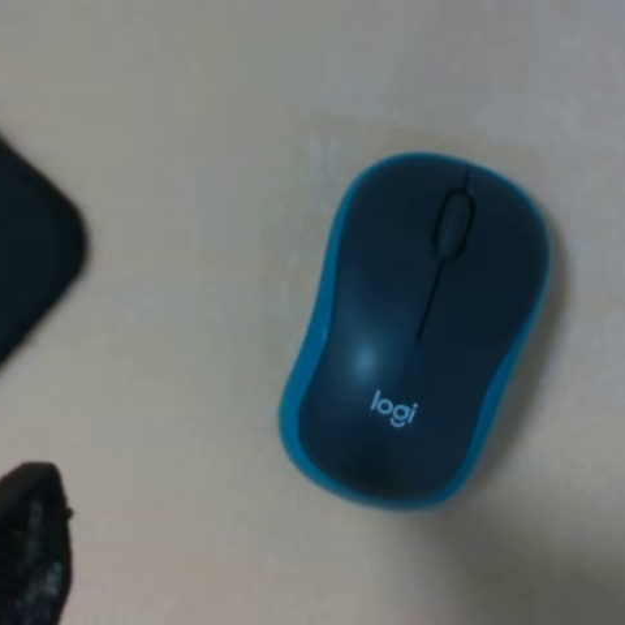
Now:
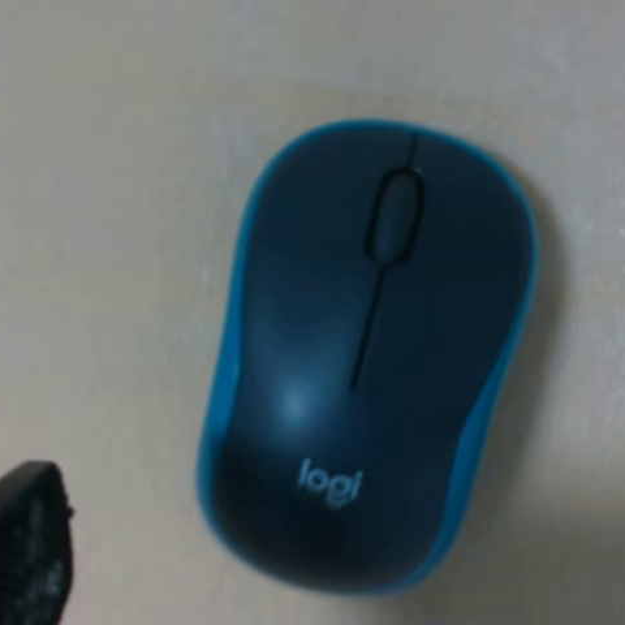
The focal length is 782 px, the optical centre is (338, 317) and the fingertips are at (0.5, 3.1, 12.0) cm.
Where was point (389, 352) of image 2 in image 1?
[444, 319]
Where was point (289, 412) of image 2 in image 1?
[368, 354]
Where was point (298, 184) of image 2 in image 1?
[382, 194]
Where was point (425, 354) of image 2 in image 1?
[469, 324]
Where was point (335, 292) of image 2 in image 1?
[407, 272]
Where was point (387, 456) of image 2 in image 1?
[437, 394]
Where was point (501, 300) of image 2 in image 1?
[525, 291]
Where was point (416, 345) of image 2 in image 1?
[463, 316]
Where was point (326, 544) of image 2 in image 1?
[385, 457]
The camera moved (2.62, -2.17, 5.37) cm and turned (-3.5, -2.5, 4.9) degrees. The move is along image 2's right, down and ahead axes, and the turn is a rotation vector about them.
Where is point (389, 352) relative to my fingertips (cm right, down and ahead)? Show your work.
Same point in image 1: (444, 319)
Lens distortion: small
With the camera's turn undone = (444, 319) rotated by (3.5, 2.5, -4.9) degrees = (477, 260)
Disparity in y = 260 − 352 = -92 px
Pixels from centre = 260 − 317 = -57 px
Depth = (focal length × move down − pixels from centre × move ahead) ÷ disparity = (782 × (-2.17) − (-57) × 5.37) ÷ (-92) = (-1696.94 − (-306.09)) ÷ (-92) = -1390.85 ÷ (-92) = 15.1 cm
Right of the camera = (x − centre x) × depth ÷ focal length = (389 − 338) × 15.1 ÷ 782 = 1.0 cm
Down from the camera = (y − centre y) × depth ÷ focal length = (352 − 317) × 15.1 ÷ 782 = 0.7 cm
From the fingertips = (right, down, depth) − fingertips = (1.0, 0.7, 15.1) − (0.5, 3.1, 12.0) = (0.5, -2.4, 3.1) cm
Would the fingertips close on that exact spot? no
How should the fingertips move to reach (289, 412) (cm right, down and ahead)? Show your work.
Same point in image 1: (368, 354)
Lens distortion: small
With the camera's turn undone = (368, 354) rotated by (3.5, 2.5, -4.9) degrees = (403, 302)
Disparity in x = 403 − 289 = 114 px
Pixels from centre = 403 − 338 = 65 px
Depth = (focal length × move right − pixels from centre × move ahead) ÷ disparity = (782 × 2.62 − 65 × 5.37) ÷ 114 = (2048.84 − 349.05) ÷ 114 = 1699.79 ÷ 114 = 14.9 cm
Right of the camera = (x − centre x) × depth ÷ focal length = (289 − 338) × 14.9 ÷ 782 = -0.9 cm
Down from the camera = (y − centre y) × depth ÷ focal length = (412 − 317) × 14.9 ÷ 782 = 1.8 cm
From the fingertips = (right, down, depth) − fingertips = (-0.9, 1.8, 14.9) − (0.5, 3.1, 12.0) = (-1.4, -1.3, 2.9) cm
Would the fingertips close on that exact spot? no
